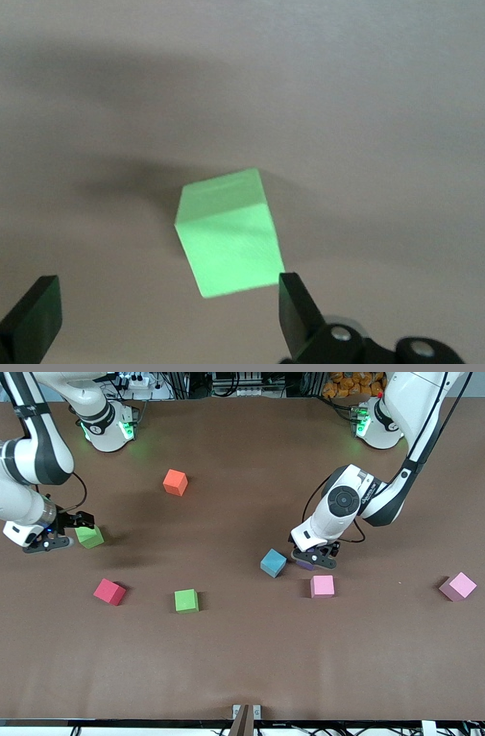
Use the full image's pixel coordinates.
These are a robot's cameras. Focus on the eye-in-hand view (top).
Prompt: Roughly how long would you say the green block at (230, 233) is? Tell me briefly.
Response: It comes to about 3.3 inches.

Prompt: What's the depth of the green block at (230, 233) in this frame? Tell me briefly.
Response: The depth is 8.8 inches.

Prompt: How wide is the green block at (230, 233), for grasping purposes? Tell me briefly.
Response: Around 2.2 inches, I'd say.

